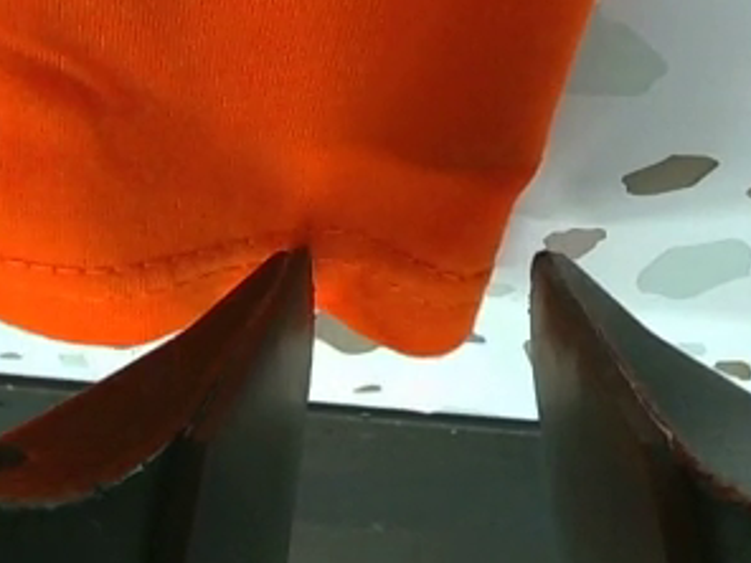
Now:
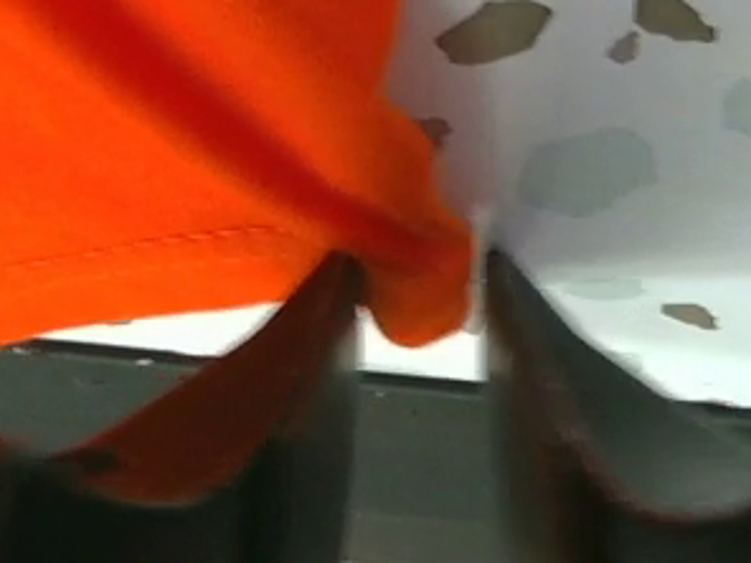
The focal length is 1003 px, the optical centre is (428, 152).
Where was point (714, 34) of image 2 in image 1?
out of view
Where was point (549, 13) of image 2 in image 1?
[715, 165]
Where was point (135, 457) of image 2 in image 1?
on the gripper
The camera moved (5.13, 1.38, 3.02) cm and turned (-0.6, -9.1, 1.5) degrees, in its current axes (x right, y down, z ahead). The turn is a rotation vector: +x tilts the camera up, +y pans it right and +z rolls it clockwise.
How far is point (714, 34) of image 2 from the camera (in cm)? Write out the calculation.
Same point in image 1: out of view, so can't triangulate
Depth by eye ≈ 10.6 cm
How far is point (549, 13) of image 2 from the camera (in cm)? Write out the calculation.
Same point in image 1: (715, 165)
Lens distortion: small
With the camera's turn undone = (715, 165) rotated by (0.6, 9.1, -1.5) degrees = (897, 145)
Parallax in x = 897 − 549 = 348 px
Pixels from centre = 897 − 428 = 469 px
Depth = (focal length × move right − pixels from centre × move ahead) / parallax = (1003 × 5.13 − 469 × 3.02) / 348 = (5145.39 − 1416.38) / 348 = 3729.01 / 348 = 10.7 cm
